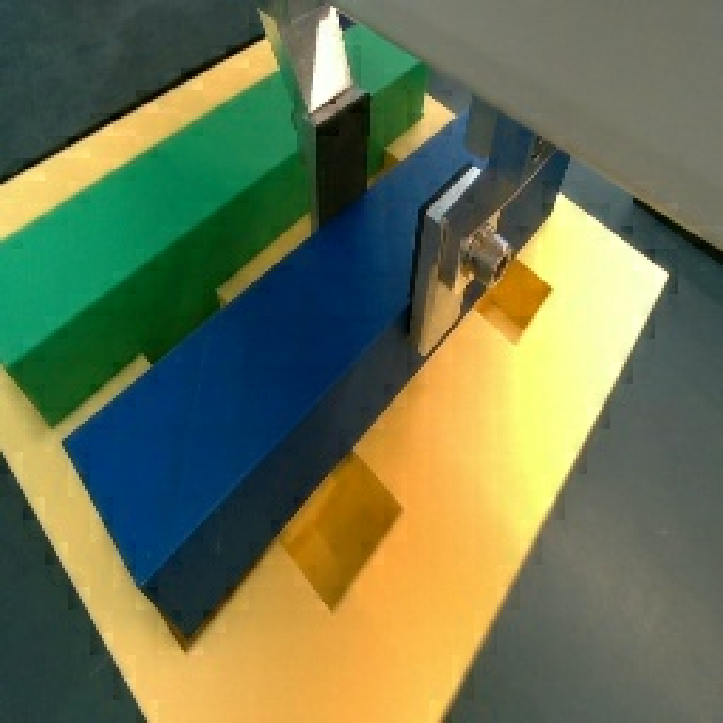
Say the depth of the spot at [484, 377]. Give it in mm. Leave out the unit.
165
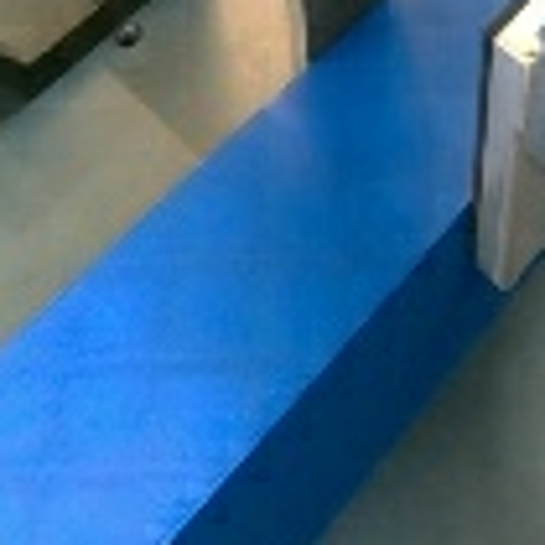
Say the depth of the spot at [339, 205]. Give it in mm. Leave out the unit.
129
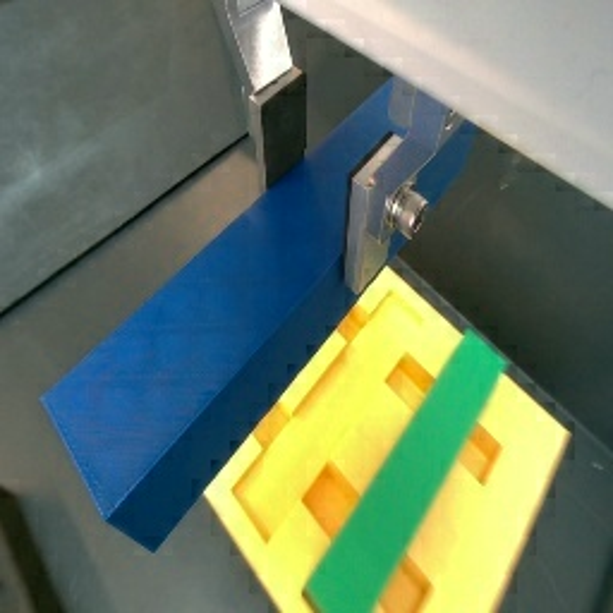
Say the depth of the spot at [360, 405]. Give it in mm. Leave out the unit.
319
